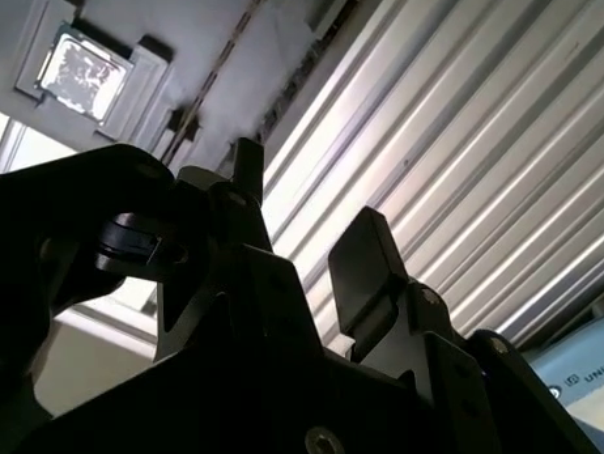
[INFO] width across the square silver processor seen at 83,76: 0.037 m
